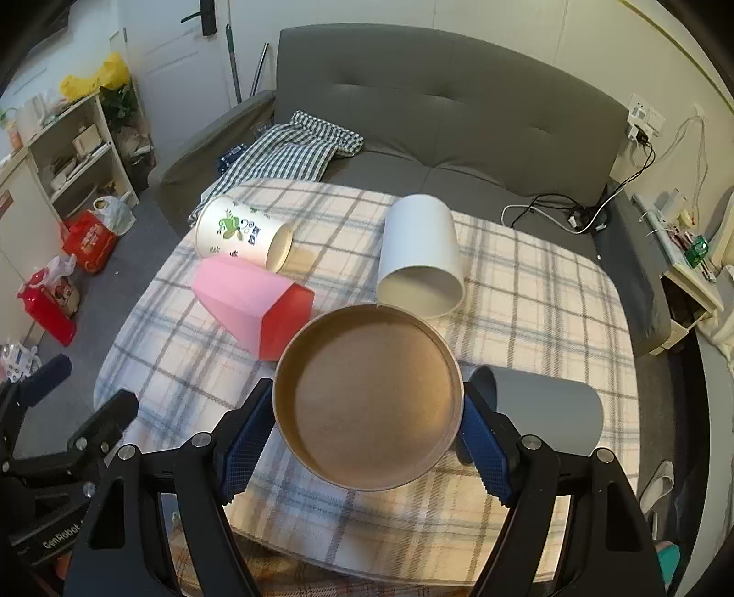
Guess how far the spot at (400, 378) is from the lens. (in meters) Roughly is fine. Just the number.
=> 0.10
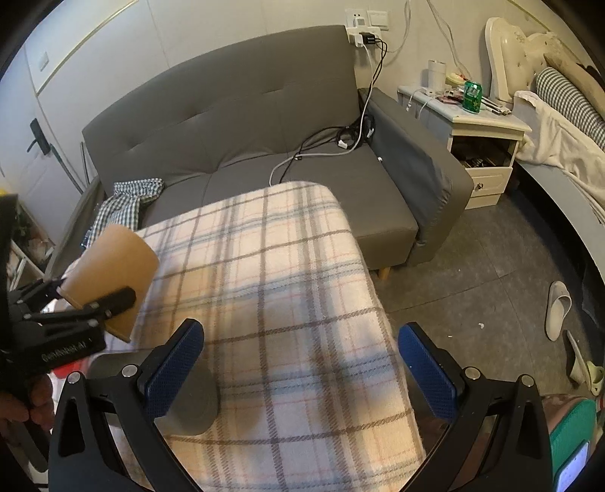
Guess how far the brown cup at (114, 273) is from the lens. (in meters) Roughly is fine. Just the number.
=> 0.15
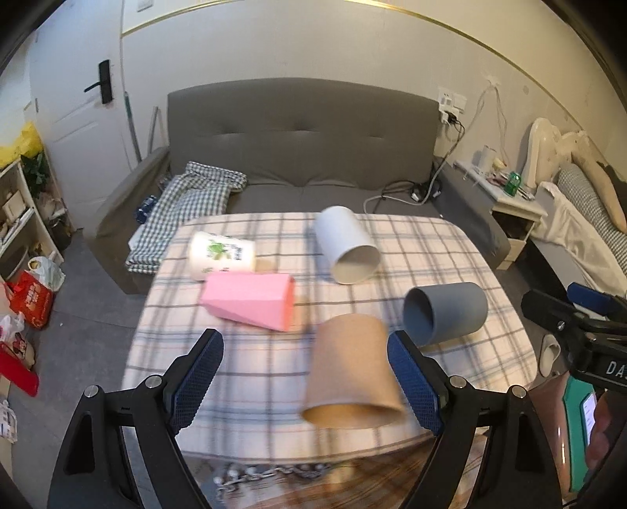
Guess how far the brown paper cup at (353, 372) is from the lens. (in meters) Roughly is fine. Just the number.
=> 0.16
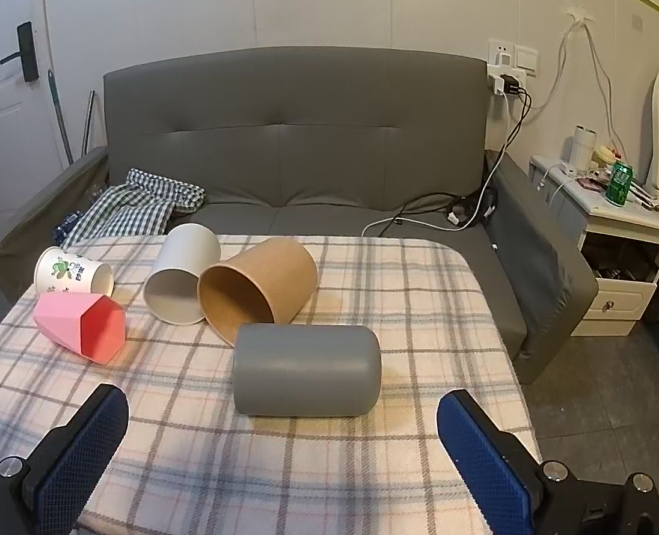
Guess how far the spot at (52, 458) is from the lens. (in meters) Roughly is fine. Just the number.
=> 0.06
